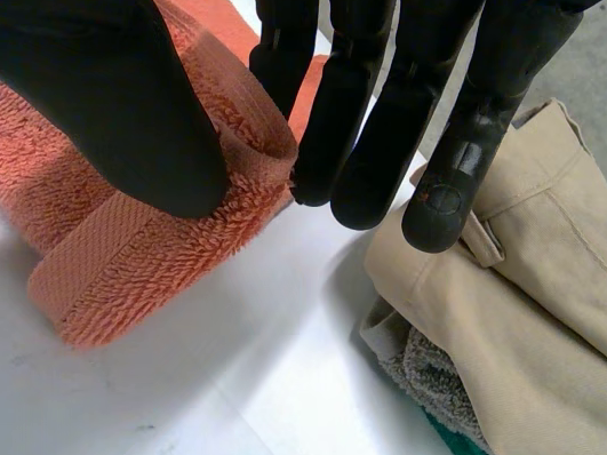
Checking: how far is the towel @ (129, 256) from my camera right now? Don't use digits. Twelve centimetres
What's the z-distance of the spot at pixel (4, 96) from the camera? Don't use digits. Sixteen centimetres
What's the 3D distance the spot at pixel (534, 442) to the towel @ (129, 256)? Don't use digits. Seventeen centimetres
